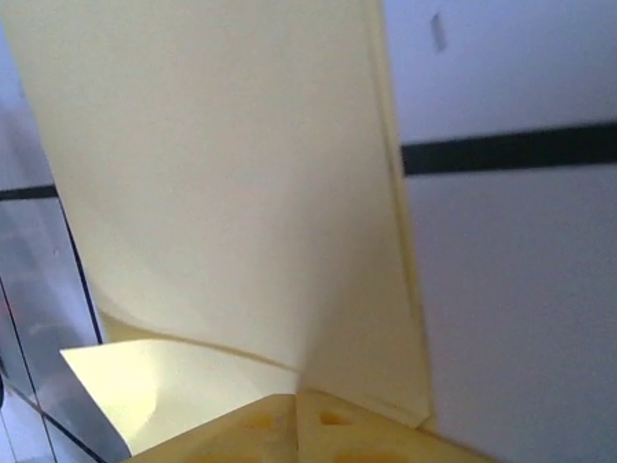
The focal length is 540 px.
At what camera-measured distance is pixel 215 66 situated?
0.282 feet

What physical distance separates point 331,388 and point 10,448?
0.33m

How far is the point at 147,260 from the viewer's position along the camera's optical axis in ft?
0.40

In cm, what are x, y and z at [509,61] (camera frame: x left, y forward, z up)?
(-2.0, 5.5, 1.7)

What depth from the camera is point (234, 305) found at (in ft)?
0.33

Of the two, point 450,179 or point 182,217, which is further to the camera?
point 182,217

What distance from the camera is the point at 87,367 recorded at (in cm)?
13.9

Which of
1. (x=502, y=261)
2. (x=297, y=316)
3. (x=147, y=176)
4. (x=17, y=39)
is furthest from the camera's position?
(x=17, y=39)

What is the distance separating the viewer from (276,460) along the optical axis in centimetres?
6.8

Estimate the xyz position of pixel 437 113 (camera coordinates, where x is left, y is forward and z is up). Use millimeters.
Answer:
(-15, 62, 13)

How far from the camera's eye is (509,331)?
6.3cm

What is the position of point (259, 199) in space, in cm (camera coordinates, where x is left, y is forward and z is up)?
(0.8, 8.8, 0.5)

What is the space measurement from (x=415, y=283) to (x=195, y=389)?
0.228ft

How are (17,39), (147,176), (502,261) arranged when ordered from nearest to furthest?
1. (502,261)
2. (147,176)
3. (17,39)

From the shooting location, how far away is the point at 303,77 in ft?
0.24

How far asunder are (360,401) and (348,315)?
0.01m

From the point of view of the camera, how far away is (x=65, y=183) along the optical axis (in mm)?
143

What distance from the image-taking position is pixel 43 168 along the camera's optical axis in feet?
0.51

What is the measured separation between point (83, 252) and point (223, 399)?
63mm

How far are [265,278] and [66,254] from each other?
0.10 metres

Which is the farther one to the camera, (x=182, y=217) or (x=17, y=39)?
(x=17, y=39)

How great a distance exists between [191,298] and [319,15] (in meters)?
0.07

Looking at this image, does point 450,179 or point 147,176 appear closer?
point 450,179
